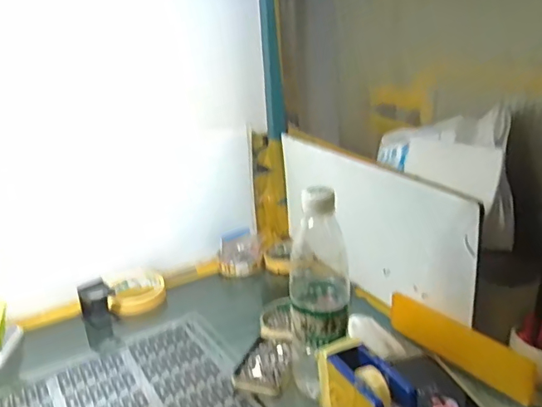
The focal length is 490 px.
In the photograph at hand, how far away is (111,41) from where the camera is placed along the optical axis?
0.80 meters

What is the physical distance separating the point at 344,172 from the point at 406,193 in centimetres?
12.3

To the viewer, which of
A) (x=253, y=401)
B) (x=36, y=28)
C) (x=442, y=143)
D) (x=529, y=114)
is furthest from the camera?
(x=36, y=28)

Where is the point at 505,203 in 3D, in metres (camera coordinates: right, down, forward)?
(0.277, 0.000, 0.577)

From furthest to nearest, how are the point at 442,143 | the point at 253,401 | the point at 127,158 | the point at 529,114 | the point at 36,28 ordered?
the point at 127,158, the point at 36,28, the point at 442,143, the point at 529,114, the point at 253,401

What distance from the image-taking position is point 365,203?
697mm

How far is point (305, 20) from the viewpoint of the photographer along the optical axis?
101.0 centimetres

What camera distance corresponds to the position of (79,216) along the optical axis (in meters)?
0.86

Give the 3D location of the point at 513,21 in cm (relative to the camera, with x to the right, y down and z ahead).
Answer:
(29.5, -22.2, 59.6)

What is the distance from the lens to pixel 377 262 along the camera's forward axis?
2.310 feet

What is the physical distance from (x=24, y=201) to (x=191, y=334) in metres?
0.39

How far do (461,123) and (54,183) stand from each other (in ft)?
2.16

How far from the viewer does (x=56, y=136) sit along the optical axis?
2.697ft

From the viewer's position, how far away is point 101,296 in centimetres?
70.0

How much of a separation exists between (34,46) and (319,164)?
49.3cm

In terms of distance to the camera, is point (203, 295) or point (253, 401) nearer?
point (253, 401)

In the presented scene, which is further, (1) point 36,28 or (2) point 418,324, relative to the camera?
(1) point 36,28

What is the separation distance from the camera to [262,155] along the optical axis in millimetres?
899

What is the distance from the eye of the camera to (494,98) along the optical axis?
0.64m

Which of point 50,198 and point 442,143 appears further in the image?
point 50,198

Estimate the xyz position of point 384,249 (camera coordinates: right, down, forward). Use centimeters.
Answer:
(15.9, 6.5, 68.4)

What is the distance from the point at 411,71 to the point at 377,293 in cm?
35.3

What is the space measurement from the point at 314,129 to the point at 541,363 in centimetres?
68.0
